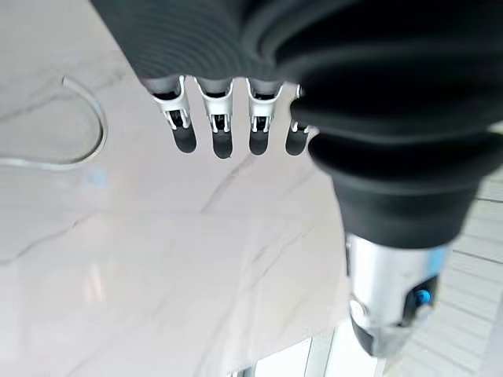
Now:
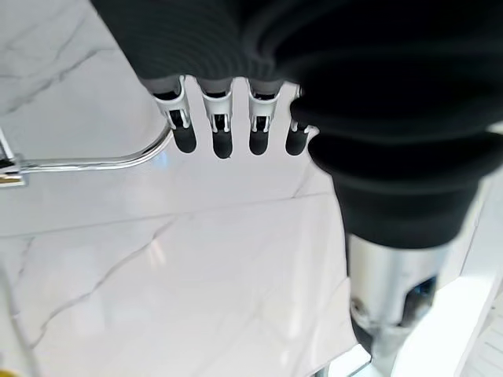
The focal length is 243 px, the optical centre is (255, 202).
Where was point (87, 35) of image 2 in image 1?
[56, 74]
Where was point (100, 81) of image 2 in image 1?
[59, 103]
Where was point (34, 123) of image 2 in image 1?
[3, 123]
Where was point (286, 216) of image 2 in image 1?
[200, 226]
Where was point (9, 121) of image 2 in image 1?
out of view
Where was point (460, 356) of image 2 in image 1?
out of view
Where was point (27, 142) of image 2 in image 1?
out of view
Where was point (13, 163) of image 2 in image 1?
out of view
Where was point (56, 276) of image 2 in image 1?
out of view
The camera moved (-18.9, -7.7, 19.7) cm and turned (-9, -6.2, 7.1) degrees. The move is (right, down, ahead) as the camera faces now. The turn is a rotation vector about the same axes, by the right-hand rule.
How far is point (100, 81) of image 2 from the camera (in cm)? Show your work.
Same point in image 1: (59, 103)
Lens distortion: small
Without the rotation = (59, 103) rotated by (9, 6.2, -7.1) degrees = (75, 90)
Disparity in x = 75 − 100 = -25 px
Pixels from centre = 75 − 255 = -180 px
Depth = (focal length × move right − pixels from centre × move ahead) / disparity = (243 × (-18.9) − (-180) × 19.7) / (-25) = (-4592.7 − (-3546)) / (-25) = -1046.7 / (-25) = 41.9 cm
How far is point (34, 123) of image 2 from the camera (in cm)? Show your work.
Same point in image 1: (3, 123)
Lens distortion: small
Without the rotation = (3, 123) rotated by (9, 6.2, -7.1) degrees = (32, 119)
Disparity in y = 119 − 123 = -4 px, too small to triangulate
Depth by eye ≈ 38.0 cm
